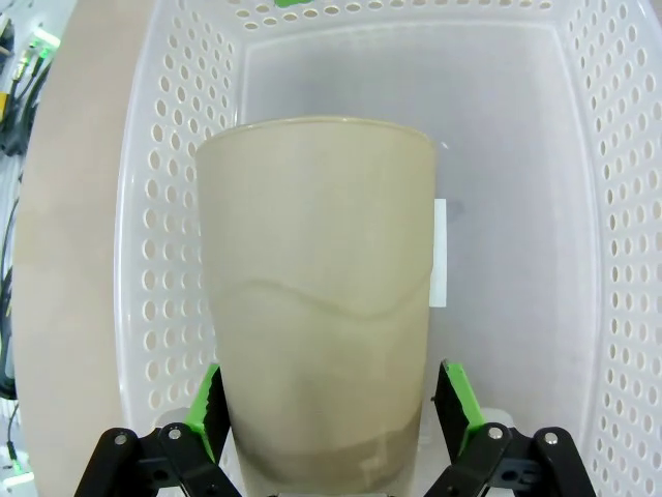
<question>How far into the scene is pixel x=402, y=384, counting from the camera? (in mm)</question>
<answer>Depth: 99 mm.</answer>
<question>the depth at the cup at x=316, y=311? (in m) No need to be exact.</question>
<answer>It's 0.09 m away.</answer>
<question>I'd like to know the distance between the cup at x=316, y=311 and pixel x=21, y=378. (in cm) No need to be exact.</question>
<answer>About 32 cm, straight-line.</answer>
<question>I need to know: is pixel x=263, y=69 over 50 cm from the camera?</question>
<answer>no</answer>
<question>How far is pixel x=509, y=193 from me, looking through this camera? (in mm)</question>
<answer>166 mm, roughly.</answer>
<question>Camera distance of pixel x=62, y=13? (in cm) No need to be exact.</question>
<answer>Its depth is about 38 cm.</answer>
